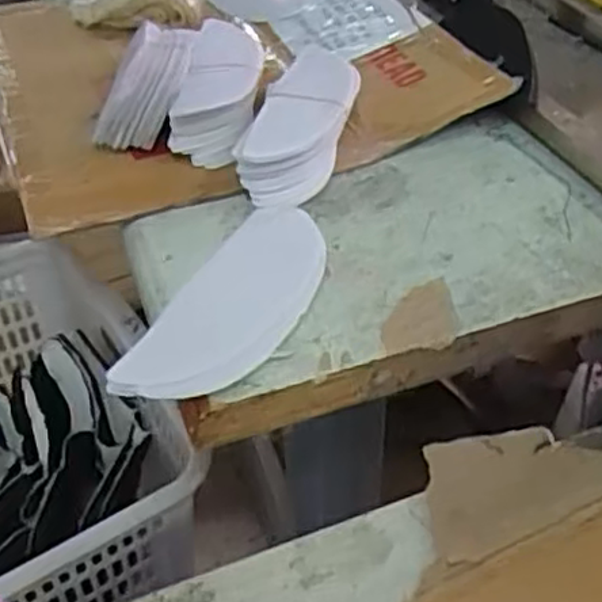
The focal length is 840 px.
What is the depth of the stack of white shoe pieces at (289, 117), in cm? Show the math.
Opposite edges: (340, 56), (257, 207)
True size: about 16.8 cm
Size in the image = sqrt((340 - 257)^2 + (207 - 56)^2) = 172 px
Distance from the camera = focal length * true size / size in the image = 840 * 16.8 / 172 = 82.0 cm
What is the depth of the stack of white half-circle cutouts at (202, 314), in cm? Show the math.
Opposite edges: (299, 207), (128, 396)
True size: about 19.1 cm
Size in the image = sqrt((299 - 128)^2 + (396 - 207)^2) = 255 px
Distance from the camera = focal length * true size / size in the image = 840 * 19.1 / 255 = 62.9 cm
